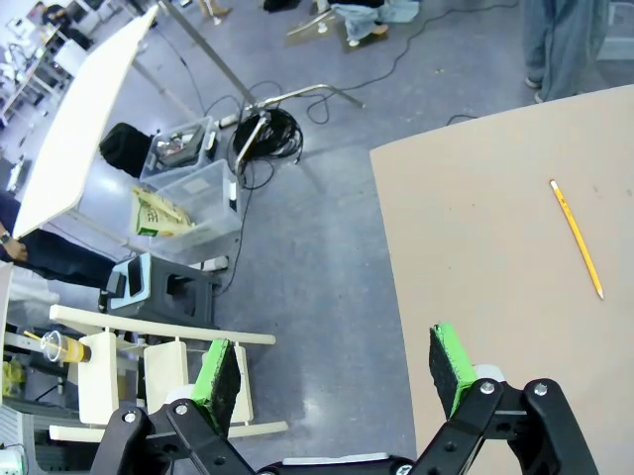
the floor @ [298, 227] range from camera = 1.7 meters
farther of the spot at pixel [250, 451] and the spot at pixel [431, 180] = the spot at pixel [250, 451]
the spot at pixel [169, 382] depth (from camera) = 1.2 meters
